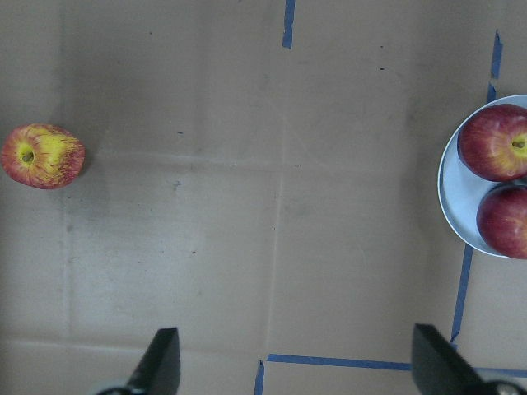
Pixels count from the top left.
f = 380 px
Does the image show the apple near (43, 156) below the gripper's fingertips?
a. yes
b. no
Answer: b
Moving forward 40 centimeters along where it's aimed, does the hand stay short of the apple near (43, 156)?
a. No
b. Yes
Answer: a
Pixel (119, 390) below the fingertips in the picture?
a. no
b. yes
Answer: b
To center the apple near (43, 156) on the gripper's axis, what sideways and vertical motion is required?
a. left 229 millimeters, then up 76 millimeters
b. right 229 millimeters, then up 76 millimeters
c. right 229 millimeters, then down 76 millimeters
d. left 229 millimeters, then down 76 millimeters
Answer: a
